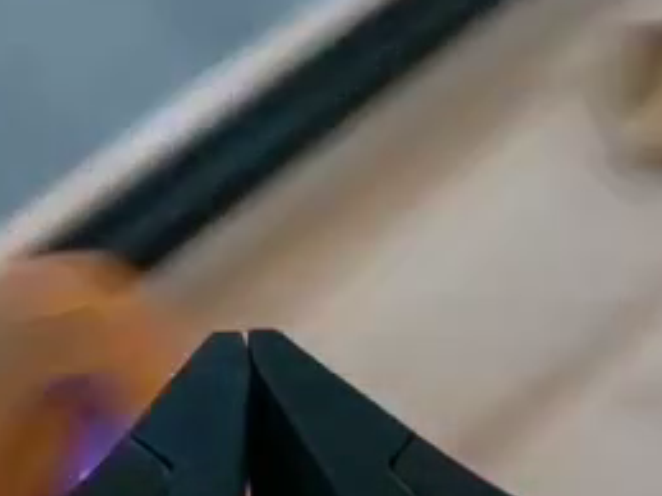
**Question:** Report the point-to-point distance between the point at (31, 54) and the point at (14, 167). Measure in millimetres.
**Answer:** 243mm.

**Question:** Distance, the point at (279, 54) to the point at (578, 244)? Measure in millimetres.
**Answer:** 99mm.

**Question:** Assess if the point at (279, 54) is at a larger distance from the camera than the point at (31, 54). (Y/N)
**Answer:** N.

